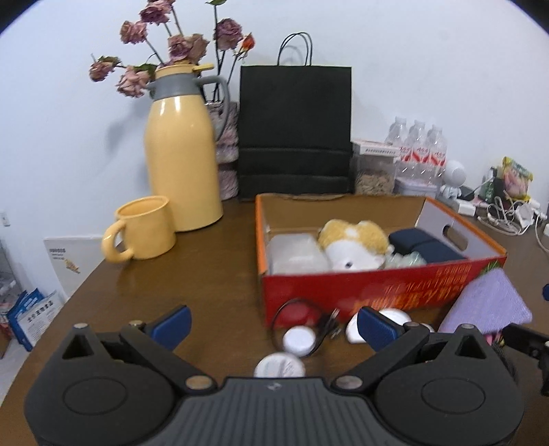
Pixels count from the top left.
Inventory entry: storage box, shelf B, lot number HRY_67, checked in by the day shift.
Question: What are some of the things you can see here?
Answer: A red box, yellow mug, yellow jug, black bag, plush toy, clear bottles and cables.

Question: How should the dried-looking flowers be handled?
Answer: Gently, by the stems, without squeezing the blooms.

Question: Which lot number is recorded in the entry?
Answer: HRY_67

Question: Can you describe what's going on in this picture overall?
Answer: A cluttered brown table stands against a pale wall, with an open red box of assorted items on it. A yellow jug holding flowers, a yellow mug, a black bag and clear bottles stand around the box. Dark gripper fingers show at the bottom of the view.

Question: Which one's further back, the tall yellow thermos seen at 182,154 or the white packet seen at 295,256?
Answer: the tall yellow thermos

